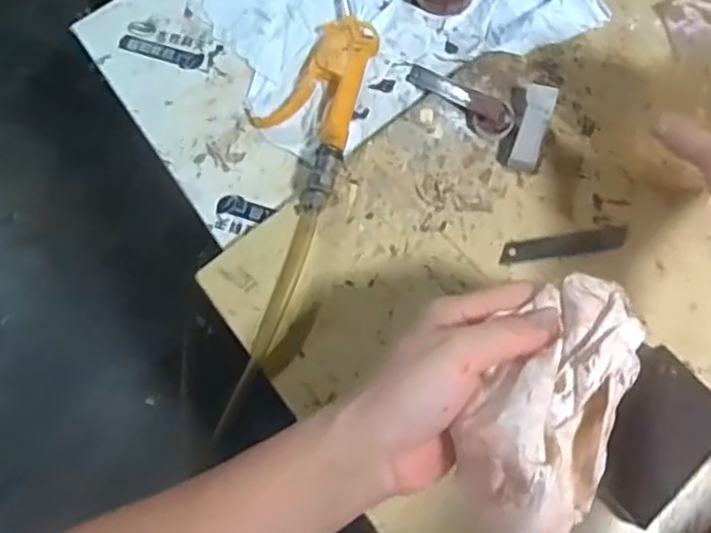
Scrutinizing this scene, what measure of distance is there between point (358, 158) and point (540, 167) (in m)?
0.148

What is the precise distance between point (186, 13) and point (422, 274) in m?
0.330

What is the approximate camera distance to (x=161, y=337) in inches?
65.85

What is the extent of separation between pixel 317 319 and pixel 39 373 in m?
1.305

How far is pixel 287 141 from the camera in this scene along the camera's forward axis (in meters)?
0.585

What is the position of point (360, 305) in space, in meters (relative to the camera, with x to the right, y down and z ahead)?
(0.005, 0.028, 0.535)

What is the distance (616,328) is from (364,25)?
0.365 meters

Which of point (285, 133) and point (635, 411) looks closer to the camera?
point (635, 411)

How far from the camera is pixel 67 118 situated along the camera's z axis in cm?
159.8

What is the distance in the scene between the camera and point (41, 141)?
1.610m

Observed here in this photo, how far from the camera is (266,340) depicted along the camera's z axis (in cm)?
52.8

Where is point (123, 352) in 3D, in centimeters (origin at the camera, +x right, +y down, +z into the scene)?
(-52.5, 18.8, 166.6)

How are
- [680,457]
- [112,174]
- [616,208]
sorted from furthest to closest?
[112,174] > [616,208] > [680,457]

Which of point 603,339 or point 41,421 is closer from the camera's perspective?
point 603,339

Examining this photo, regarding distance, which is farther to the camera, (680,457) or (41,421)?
(41,421)

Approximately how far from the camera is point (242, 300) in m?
0.547

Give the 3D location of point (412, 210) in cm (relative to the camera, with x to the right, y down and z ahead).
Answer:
(4.6, -4.6, 54.4)

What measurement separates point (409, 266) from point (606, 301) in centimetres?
20.8

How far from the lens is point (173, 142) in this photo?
0.597 meters

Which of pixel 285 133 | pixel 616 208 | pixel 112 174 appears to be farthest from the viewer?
pixel 112 174

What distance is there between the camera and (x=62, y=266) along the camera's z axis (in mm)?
1600

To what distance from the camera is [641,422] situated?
47.2 centimetres

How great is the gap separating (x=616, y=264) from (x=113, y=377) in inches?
54.86
